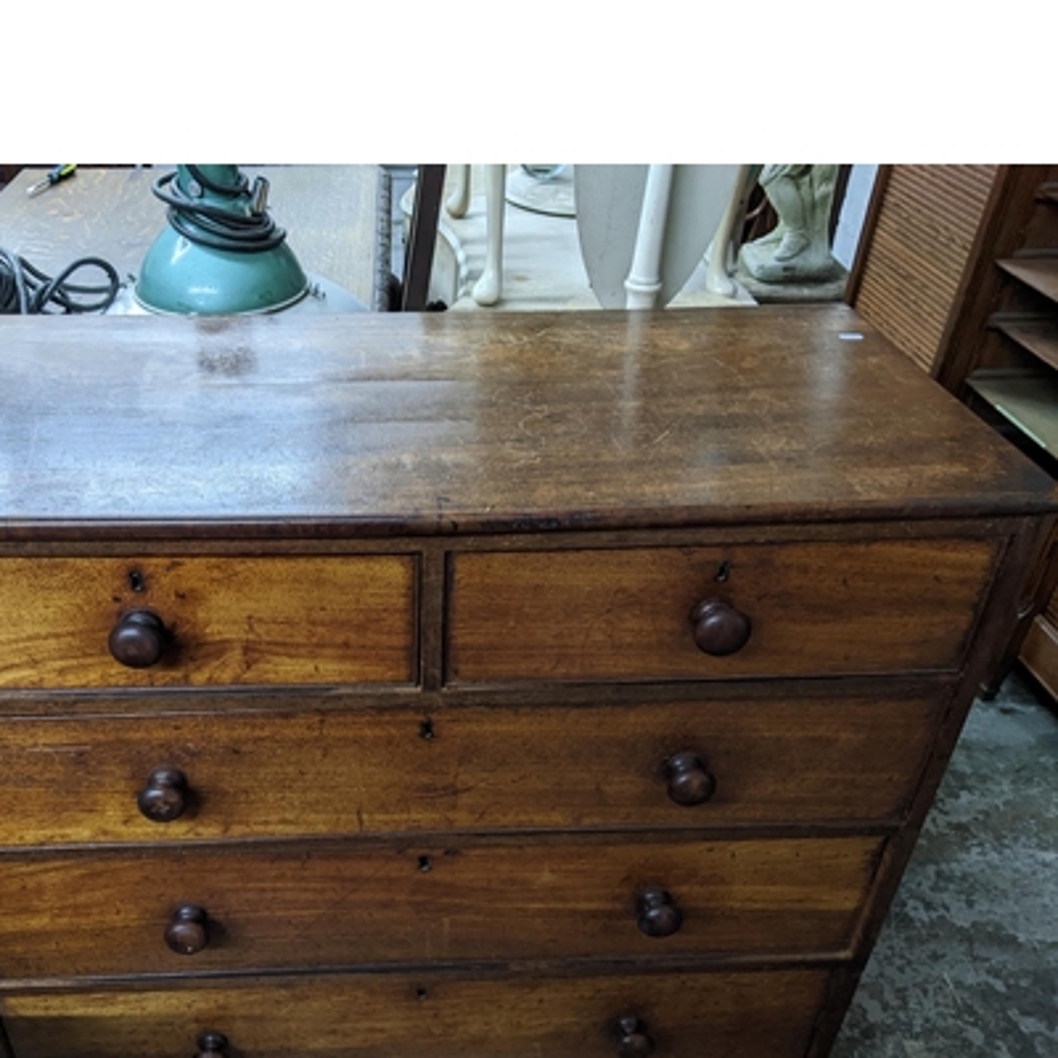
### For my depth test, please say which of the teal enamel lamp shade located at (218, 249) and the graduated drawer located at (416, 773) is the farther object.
the teal enamel lamp shade

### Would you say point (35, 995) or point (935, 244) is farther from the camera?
point (935, 244)

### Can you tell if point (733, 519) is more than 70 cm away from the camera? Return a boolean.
true

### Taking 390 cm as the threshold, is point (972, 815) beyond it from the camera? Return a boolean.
false

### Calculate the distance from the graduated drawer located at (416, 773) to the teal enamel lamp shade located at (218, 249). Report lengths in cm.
77 cm

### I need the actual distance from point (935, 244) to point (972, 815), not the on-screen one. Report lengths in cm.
90 cm

